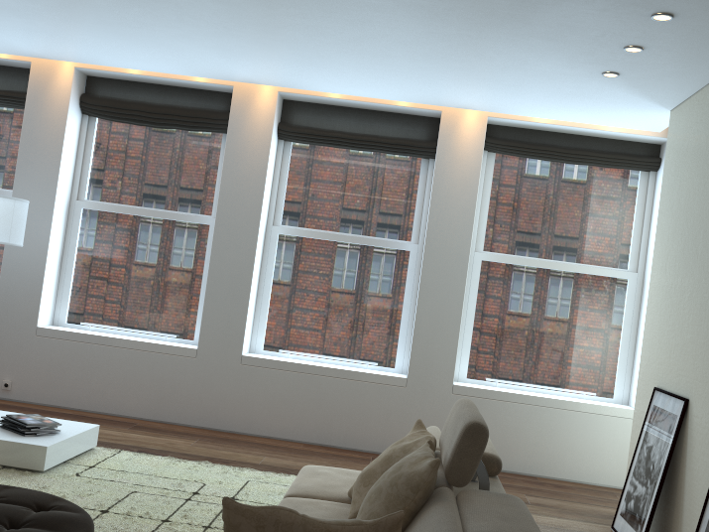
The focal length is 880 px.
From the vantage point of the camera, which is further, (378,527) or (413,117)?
(413,117)

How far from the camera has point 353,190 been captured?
8009 millimetres

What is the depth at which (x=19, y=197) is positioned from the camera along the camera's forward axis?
783 cm

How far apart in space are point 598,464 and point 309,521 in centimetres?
552

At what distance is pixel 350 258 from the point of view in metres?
7.95

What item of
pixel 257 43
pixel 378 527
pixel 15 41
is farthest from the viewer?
pixel 15 41

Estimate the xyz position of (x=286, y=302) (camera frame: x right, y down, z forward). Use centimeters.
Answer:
(-62, 33, 798)

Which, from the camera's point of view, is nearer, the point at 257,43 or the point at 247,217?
the point at 257,43

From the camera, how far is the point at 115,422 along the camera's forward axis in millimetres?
7411

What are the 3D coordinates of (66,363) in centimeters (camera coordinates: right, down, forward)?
(-252, 86, 775)

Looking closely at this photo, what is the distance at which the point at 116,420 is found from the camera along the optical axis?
751 cm

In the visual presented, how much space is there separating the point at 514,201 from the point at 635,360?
175cm

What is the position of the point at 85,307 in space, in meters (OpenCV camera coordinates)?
(-2.47, 0.38, 8.10)

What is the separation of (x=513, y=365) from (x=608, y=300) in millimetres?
1024

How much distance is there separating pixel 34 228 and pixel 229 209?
1753 mm

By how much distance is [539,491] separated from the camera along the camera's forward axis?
22.5 feet

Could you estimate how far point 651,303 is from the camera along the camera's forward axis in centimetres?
635

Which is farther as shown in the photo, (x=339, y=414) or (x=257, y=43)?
(x=339, y=414)

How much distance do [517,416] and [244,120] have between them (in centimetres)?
348

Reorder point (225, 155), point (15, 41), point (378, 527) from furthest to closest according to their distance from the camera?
point (225, 155) → point (15, 41) → point (378, 527)

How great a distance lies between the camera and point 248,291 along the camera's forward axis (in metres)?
7.66

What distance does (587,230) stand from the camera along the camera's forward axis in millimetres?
7862

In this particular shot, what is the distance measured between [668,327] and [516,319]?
2.08 metres
